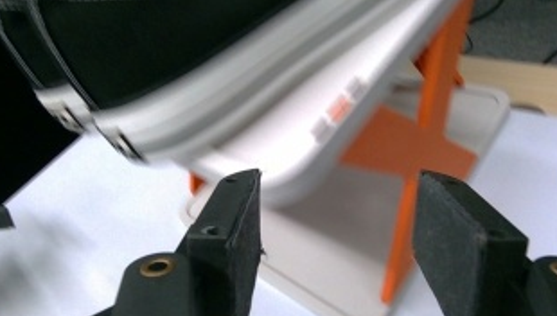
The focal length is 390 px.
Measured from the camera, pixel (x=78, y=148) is 604 millimetres away.
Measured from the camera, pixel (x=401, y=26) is 186 millimetres away.
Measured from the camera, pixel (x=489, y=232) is 67 millimetres away.
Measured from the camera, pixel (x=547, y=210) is 273 millimetres away.
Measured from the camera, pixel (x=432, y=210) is 89 millimetres away.
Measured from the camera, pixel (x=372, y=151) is 188 millimetres away.
